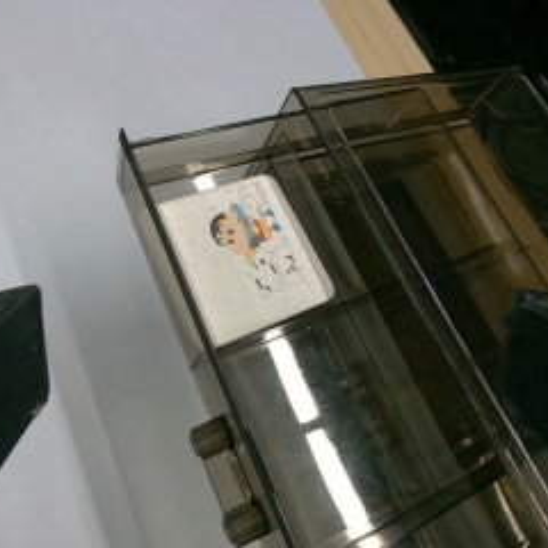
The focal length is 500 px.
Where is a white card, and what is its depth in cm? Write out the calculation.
Pixel: (247, 259)
Opposite edges: (218, 185), (275, 322)
Size in the image = √((275 - 218)² + (322 - 185)²) = 148 px
Actual size ≈ 5.6 cm
Distance from the camera = focal length · actual size / size in the image = 500 · 5.6 / 148 = 18.9 cm
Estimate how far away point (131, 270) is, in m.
0.25
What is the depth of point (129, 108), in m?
0.29
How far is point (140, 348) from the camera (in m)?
0.23
